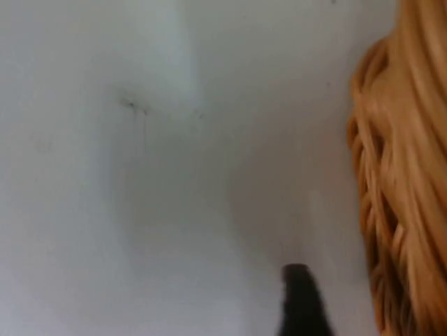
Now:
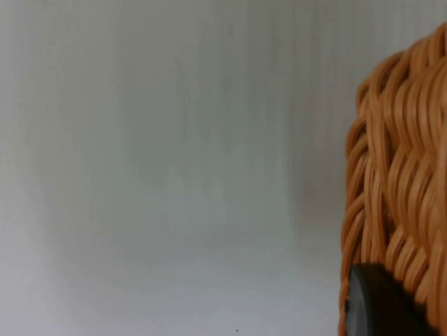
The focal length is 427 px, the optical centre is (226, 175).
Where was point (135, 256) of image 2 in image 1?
out of view
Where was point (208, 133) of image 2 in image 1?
out of view
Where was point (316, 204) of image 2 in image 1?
out of view
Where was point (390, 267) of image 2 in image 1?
moved
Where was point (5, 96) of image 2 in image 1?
out of view
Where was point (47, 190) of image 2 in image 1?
out of view
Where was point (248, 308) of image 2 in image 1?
out of view
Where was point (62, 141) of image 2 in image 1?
out of view
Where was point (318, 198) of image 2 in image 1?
out of view
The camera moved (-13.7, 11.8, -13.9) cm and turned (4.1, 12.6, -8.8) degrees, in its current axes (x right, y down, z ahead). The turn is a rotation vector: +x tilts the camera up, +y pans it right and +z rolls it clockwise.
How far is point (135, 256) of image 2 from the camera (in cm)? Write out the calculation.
In image 1: out of view, so can't triangulate
Estimated depth ≈ 21.6 cm
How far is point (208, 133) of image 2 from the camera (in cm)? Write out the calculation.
In image 1: out of view, so can't triangulate
Estimated depth ≈ 22.2 cm
